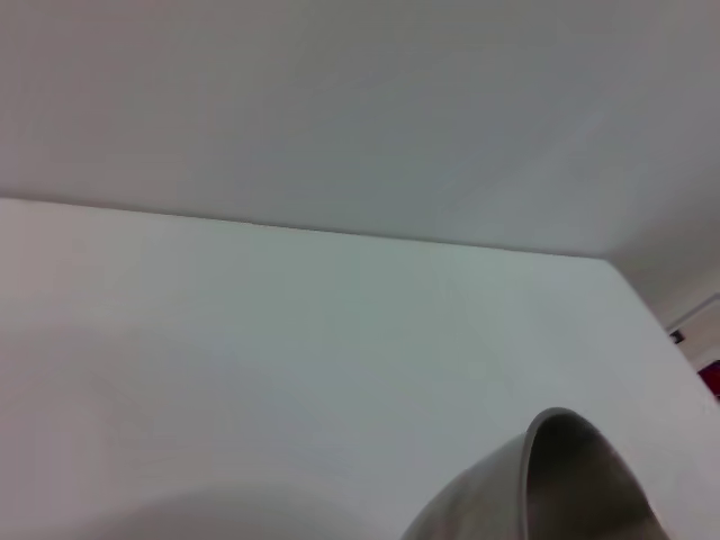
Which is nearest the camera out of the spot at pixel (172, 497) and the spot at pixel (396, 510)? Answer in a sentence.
For the spot at pixel (172, 497) versus the spot at pixel (396, 510), closer to the camera is the spot at pixel (172, 497).
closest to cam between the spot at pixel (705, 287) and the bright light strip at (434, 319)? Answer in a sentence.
I can't answer that: there isn't a bright light strip in the photo.
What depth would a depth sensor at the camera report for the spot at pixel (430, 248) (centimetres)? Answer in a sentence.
From the viewpoint of this photo, the spot at pixel (430, 248) is 65 centimetres away.
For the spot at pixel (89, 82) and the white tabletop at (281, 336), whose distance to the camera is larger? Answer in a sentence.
Of the spot at pixel (89, 82) and the white tabletop at (281, 336), the more distant from the viewpoint is the white tabletop at (281, 336).
